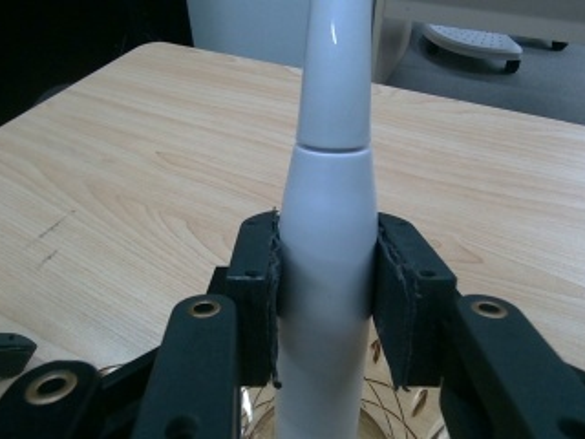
Operator: Is the spot at pixel (24, 359) at a shallower depth than the spot at pixel (136, 134)? Return a boolean.
Robot: true
Operator: Is the spot at pixel (423, 374) more in the foreground than the spot at pixel (516, 258)? Return a boolean.
Robot: true
Operator: From the viewpoint of this shot, is the spot at pixel (249, 337) under 20 cm away? Return a boolean.
Robot: true
Operator: Can you tell me whether the spot at pixel (159, 222) or the spot at pixel (205, 308) is closer to the camera?
Robot: the spot at pixel (205, 308)
Operator: What is the true 3D distance from the spot at pixel (136, 134) to the spot at pixel (516, 258)? In cm, please.
Robot: 31.0 cm
